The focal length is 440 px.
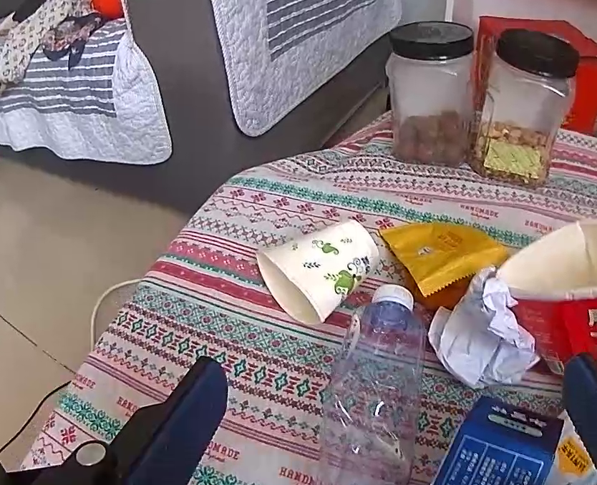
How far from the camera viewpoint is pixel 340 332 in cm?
34.7

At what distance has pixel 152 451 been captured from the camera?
7.9 cm

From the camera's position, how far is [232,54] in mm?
571

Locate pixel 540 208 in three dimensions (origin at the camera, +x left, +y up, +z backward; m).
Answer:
(-0.259, 0.038, -0.424)

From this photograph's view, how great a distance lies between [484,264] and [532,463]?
6.48 inches

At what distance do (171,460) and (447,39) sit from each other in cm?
45.2

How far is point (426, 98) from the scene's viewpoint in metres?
0.448

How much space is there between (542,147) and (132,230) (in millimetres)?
773

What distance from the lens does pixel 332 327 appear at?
35.2 cm

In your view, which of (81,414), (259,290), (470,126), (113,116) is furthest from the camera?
(113,116)

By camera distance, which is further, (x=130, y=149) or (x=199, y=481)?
(x=130, y=149)

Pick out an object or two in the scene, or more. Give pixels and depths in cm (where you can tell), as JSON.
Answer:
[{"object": "yellow wrapper", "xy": [440, 255], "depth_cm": 34.1}, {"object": "clear plastic bottle", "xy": [376, 413]}, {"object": "paper cup", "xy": [318, 270], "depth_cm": 33.6}, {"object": "grey sofa", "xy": [175, 41], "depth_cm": 58.3}]

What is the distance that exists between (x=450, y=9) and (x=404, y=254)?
67.9 cm

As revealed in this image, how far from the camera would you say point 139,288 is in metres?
0.403

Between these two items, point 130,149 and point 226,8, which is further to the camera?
point 130,149

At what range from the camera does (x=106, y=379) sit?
1.086ft

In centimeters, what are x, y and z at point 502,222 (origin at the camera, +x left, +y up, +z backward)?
(-21.0, 2.2, -42.1)

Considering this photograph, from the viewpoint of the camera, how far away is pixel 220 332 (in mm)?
360
